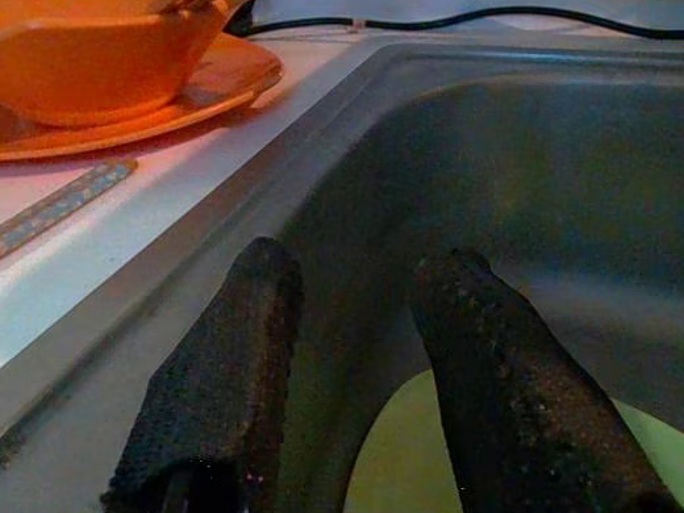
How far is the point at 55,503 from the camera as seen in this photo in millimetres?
109

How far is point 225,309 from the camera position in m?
0.08

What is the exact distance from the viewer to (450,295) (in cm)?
8.6

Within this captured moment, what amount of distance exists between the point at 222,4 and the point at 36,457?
0.22 m

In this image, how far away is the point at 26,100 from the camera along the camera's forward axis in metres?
0.25

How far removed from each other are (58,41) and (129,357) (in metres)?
0.14

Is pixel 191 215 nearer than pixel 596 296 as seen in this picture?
Yes

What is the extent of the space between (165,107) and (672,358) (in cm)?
36.6

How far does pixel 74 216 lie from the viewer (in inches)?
8.25

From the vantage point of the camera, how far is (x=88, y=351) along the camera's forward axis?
144mm

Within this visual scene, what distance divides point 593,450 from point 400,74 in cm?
31.8

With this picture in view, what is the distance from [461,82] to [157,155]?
0.19 meters

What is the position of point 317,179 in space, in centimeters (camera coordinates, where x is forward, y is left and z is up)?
(23.6, 1.1, 3.5)

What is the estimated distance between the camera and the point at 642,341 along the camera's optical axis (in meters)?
0.38

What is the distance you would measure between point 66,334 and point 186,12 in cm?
15.7

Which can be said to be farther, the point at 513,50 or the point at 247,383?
the point at 513,50

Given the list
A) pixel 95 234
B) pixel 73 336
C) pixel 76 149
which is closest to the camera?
pixel 73 336

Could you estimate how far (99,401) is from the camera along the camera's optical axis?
0.426 ft

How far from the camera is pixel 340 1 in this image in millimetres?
436

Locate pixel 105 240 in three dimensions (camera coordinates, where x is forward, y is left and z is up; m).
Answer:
(0.194, 0.088, 0.006)

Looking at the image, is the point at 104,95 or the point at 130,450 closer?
the point at 130,450

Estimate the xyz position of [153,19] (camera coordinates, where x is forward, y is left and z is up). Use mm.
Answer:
(222, 82, 103)

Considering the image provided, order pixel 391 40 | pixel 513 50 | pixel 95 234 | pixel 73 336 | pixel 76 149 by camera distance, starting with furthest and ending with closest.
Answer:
pixel 391 40
pixel 513 50
pixel 76 149
pixel 95 234
pixel 73 336
